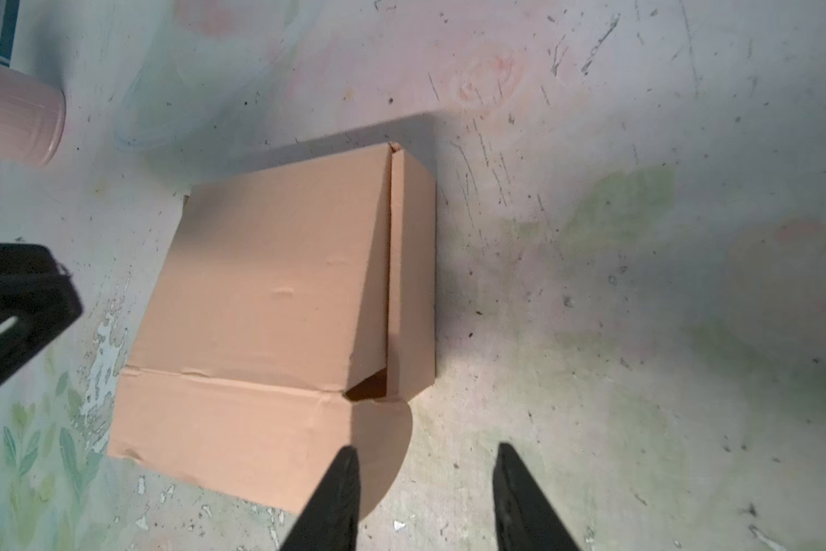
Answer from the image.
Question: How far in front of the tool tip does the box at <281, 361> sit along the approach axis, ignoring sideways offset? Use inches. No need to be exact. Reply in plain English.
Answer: Looking down the gripper's axis, the fingertips are behind the box at <281, 361> by 2 inches.

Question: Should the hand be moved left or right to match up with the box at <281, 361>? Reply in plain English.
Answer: To bring the tool in line with the box at <281, 361>, nudge it left.

